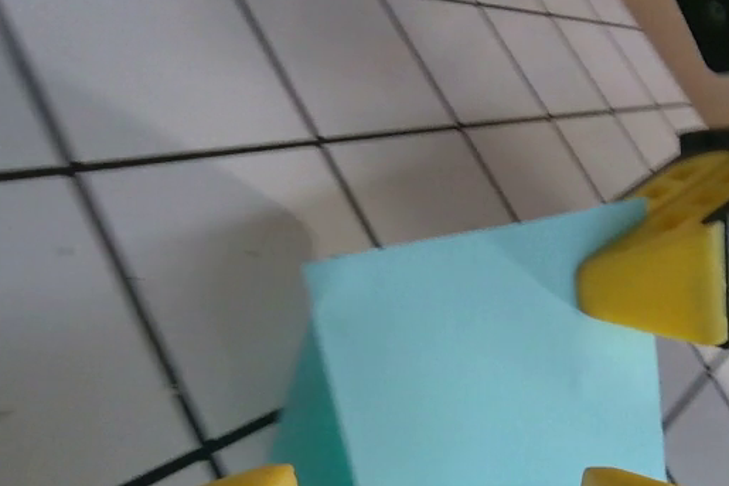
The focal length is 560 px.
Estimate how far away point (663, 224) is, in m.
0.153
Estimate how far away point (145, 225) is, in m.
0.184
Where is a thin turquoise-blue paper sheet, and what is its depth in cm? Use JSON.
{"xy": [457, 394], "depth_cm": 15.1}
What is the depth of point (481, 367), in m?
0.153
